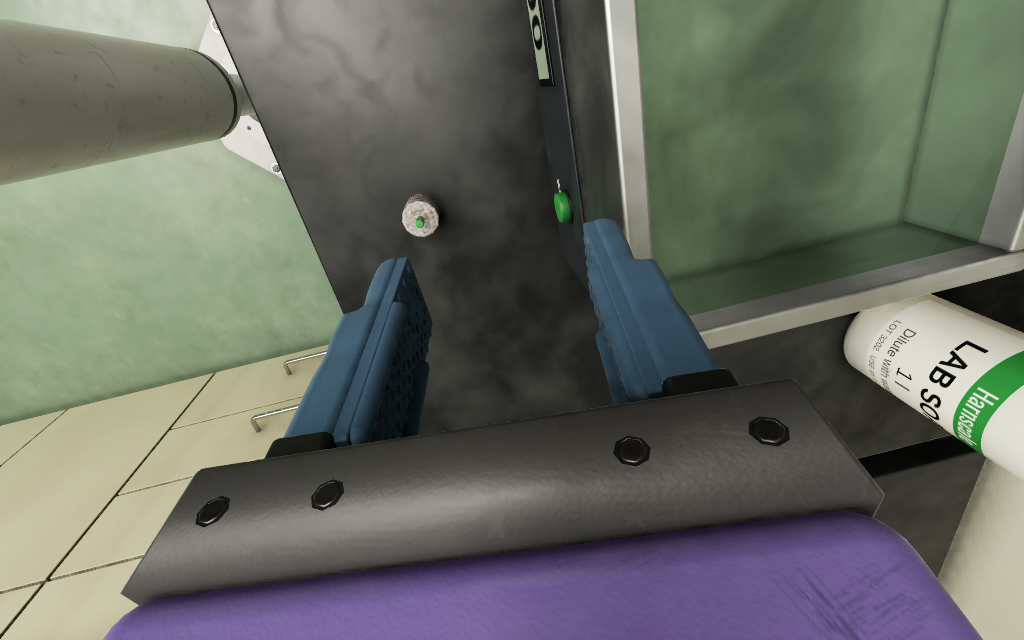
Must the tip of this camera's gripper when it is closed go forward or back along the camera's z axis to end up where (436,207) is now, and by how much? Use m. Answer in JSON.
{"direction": "forward", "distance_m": 0.159}

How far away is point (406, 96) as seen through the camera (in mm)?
294

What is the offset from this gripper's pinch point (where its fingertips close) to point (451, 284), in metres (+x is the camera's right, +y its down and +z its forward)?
(-0.045, -0.013, 0.204)

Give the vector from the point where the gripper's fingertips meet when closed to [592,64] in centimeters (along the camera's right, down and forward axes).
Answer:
(3.4, -8.4, 2.2)

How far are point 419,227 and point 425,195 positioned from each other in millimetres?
36

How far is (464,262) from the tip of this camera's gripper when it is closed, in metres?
0.203

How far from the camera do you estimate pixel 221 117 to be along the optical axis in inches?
23.44

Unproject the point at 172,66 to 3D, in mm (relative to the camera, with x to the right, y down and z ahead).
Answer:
(-378, -282, 500)

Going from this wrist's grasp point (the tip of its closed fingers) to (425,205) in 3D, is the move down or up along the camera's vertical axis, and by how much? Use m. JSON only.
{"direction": "up", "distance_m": 0.061}

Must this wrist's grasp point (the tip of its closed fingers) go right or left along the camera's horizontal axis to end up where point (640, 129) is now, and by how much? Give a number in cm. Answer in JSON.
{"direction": "right", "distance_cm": 5.1}

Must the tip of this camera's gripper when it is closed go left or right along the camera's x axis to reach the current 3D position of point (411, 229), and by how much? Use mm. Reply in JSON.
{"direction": "left", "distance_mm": 65}

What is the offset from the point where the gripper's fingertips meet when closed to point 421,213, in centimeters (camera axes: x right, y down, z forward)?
(-5.8, -5.6, 14.9)

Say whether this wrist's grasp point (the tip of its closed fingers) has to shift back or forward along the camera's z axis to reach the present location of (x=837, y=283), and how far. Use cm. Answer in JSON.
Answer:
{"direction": "forward", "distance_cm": 7.3}

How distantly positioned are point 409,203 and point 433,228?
22mm

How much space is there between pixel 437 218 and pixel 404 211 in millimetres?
22

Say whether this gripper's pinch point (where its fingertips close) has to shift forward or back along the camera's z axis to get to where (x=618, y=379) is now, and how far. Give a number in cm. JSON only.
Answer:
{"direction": "back", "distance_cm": 3.7}

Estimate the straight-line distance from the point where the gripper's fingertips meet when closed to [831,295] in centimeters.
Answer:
17.1

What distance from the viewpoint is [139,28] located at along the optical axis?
3.103 ft

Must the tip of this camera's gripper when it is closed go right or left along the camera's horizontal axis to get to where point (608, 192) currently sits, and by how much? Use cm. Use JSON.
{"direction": "right", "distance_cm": 4.5}

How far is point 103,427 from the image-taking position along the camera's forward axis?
1.074 meters
